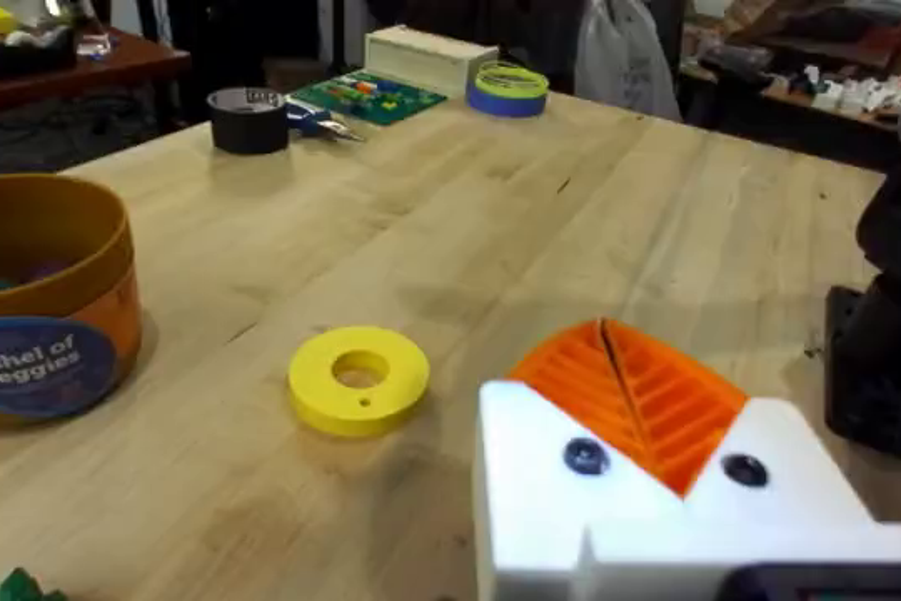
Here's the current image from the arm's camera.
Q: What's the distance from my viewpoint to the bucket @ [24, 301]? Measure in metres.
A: 0.294 m
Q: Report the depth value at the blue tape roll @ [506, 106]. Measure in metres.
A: 0.857 m
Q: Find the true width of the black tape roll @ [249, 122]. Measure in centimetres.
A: 7.7 cm
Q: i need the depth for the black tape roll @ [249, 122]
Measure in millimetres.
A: 656 mm
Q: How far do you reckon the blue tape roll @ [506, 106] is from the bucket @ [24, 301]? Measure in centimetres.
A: 69.0 cm
